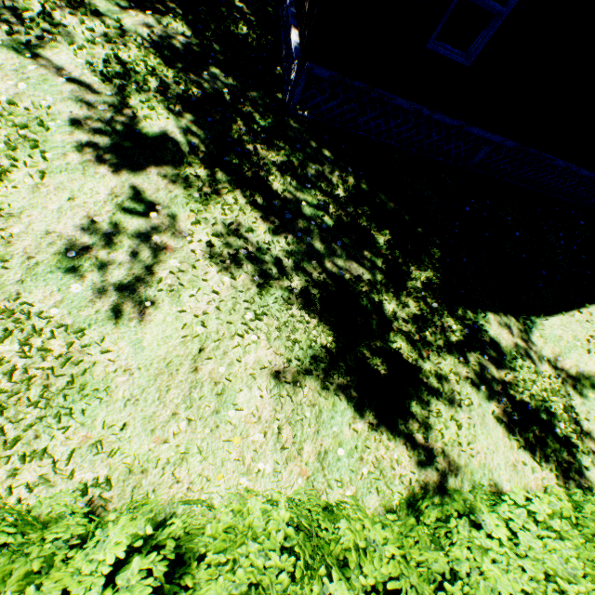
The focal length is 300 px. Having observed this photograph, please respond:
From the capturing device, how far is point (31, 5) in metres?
5.20

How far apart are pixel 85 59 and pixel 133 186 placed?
2.88m

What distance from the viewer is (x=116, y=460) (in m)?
2.86

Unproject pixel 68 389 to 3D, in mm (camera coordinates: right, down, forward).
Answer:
(-2279, 911, 2959)

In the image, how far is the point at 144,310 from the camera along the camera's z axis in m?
3.56

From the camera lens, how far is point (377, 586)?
162 centimetres

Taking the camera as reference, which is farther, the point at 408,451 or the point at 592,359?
the point at 592,359

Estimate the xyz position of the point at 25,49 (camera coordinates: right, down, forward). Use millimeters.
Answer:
(-4331, -3946, 4738)

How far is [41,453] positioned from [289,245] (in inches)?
147

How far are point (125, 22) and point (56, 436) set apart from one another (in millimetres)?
7550

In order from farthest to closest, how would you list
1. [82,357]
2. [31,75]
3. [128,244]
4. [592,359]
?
[592,359] > [31,75] > [128,244] > [82,357]

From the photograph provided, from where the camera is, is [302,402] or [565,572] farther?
[302,402]

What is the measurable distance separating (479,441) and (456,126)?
650cm

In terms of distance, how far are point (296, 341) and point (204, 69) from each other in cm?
601

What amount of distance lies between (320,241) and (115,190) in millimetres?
3112

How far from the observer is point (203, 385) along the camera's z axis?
342 cm

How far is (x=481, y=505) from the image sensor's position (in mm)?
2246

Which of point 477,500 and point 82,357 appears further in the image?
point 82,357

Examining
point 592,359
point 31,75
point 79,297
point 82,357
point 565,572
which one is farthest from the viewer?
point 592,359

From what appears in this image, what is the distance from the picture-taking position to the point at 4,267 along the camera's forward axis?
3238 millimetres

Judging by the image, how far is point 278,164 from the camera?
220 inches

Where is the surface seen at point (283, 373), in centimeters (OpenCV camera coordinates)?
(-18, 97, 380)

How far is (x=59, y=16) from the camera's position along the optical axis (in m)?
5.36
